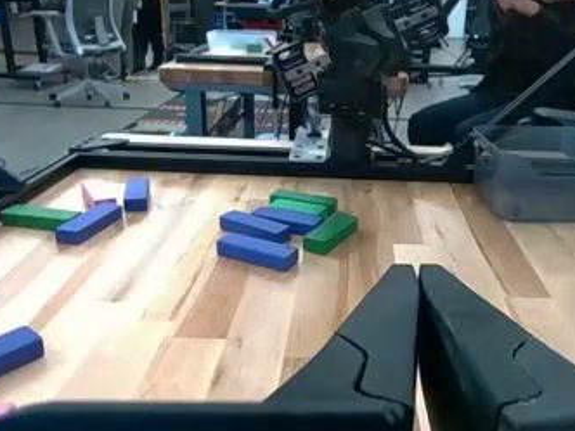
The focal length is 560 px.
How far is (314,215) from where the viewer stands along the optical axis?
60.5 centimetres

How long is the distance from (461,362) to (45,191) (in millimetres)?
712

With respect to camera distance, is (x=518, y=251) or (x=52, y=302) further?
(x=518, y=251)

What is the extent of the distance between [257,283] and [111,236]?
0.18 meters

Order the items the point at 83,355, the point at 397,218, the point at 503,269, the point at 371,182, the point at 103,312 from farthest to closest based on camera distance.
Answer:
the point at 371,182
the point at 397,218
the point at 503,269
the point at 103,312
the point at 83,355

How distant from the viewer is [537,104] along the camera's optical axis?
71.8cm

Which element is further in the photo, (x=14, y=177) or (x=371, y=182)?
(x=371, y=182)

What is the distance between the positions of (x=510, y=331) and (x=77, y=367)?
1.229 feet

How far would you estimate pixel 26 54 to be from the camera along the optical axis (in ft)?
18.00

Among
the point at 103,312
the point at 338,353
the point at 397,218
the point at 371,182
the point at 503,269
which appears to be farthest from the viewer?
the point at 371,182

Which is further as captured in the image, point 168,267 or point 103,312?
point 168,267

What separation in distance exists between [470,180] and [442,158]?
50mm

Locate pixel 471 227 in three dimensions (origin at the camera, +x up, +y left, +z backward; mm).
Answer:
(-14, -207, -607)

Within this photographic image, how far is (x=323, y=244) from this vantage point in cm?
54.7

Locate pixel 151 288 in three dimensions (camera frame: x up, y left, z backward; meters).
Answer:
(-0.060, 0.111, -0.494)

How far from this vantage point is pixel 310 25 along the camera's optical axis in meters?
0.66

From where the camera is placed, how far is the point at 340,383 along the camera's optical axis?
0.06m

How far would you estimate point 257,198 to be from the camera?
0.69 m

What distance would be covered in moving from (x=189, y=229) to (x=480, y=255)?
302 mm

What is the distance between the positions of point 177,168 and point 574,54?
0.55 meters

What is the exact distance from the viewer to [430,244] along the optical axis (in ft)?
1.86

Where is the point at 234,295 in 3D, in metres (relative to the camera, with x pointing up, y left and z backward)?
(-0.066, 0.042, -0.482)

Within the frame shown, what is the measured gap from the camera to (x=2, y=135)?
4.08m
